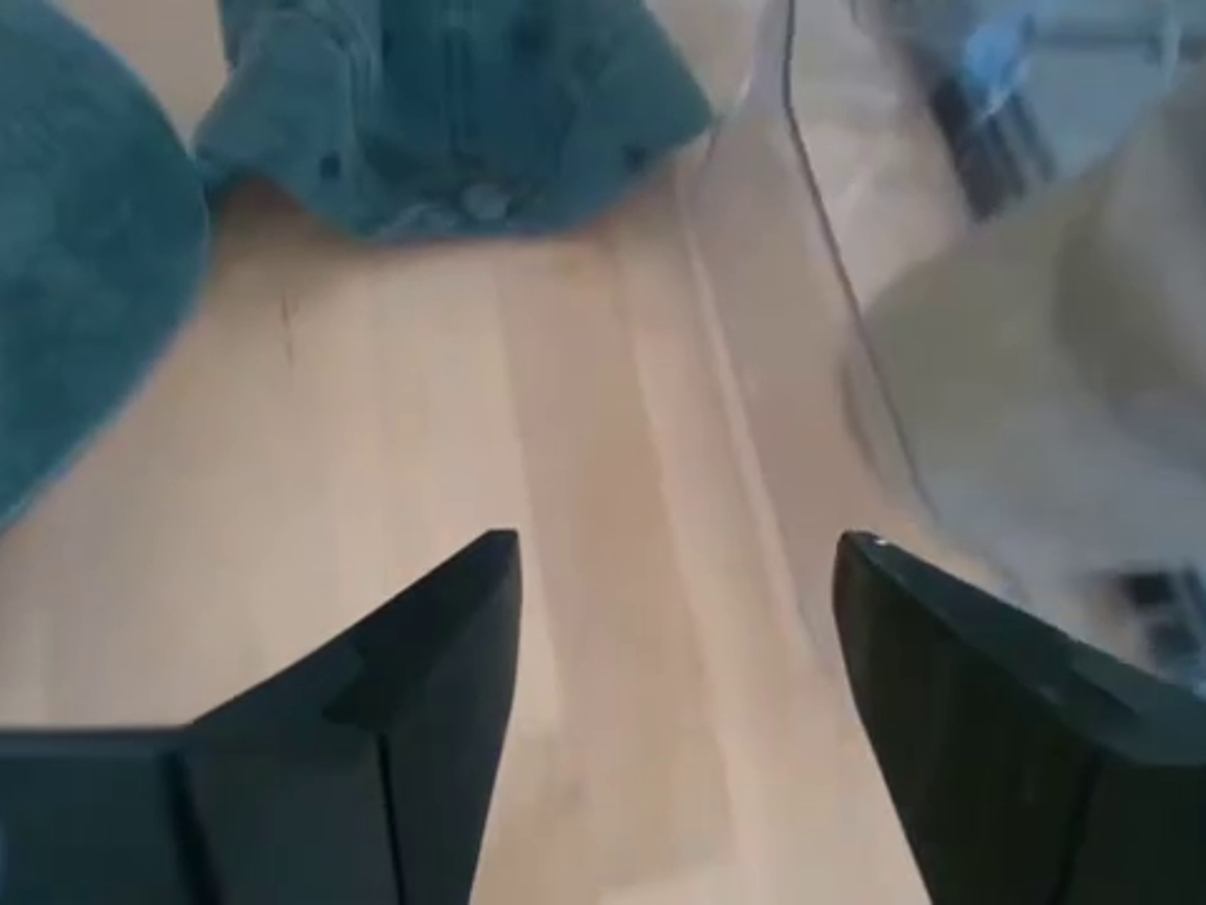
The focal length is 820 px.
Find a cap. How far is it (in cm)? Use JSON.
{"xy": [448, 116], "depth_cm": 30.4}
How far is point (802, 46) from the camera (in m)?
0.404
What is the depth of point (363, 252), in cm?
29.5
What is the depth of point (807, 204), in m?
0.365
